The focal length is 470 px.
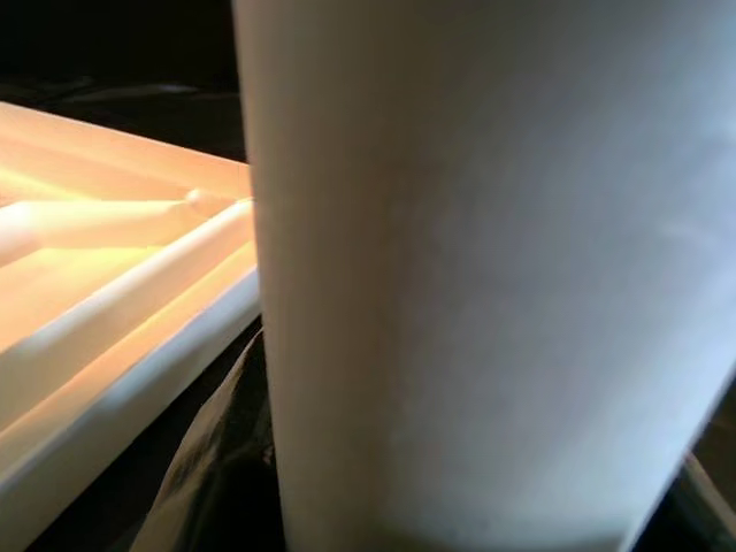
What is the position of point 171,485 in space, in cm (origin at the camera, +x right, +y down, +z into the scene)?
(-2.6, 2.9, 6.1)

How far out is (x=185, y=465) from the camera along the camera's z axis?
0.062 meters

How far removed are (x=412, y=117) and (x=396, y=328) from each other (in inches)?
0.93

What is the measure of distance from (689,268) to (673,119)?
16 mm

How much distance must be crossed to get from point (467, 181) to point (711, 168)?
0.080ft

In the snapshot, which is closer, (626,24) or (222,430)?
(626,24)

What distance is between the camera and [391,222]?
0.164ft

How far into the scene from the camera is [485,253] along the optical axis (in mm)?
50

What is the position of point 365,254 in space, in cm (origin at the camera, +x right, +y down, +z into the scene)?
(0.0, -0.1, 5.1)

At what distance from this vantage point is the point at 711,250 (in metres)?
0.050

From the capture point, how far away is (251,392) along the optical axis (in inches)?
2.64

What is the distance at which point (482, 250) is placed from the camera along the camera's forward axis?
50 mm

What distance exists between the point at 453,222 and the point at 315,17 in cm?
2.4

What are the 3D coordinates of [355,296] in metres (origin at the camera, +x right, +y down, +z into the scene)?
(-0.001, 0.003, 0.054)

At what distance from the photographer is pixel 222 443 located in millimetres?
61

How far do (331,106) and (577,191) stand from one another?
2.6 cm

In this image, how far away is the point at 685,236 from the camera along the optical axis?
1.92 inches

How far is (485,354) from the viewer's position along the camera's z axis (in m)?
0.054
